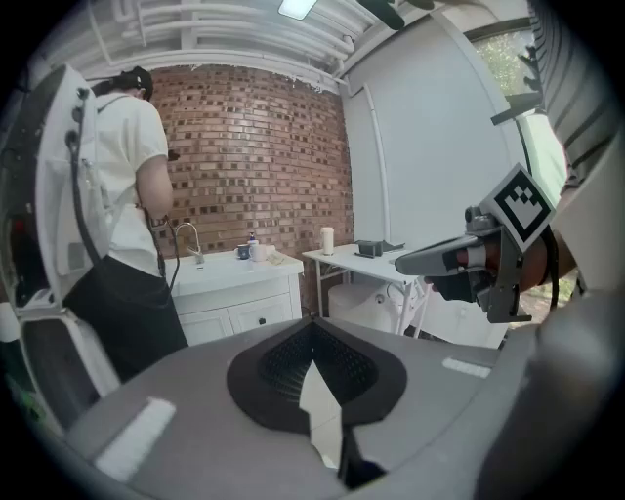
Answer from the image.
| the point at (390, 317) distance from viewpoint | 68 cm. |
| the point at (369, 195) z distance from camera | 131 cm. |
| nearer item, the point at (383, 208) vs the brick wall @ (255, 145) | The brick wall @ (255, 145). |
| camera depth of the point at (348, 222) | 148 cm. |
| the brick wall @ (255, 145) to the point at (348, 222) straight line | 109 cm. |
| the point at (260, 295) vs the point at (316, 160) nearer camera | The point at (260, 295). |
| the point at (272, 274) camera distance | 60 cm. |
